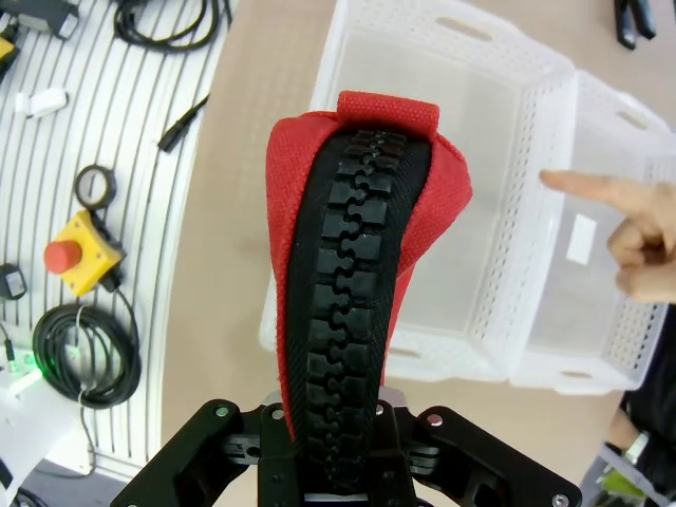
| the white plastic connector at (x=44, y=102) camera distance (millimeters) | 371 |
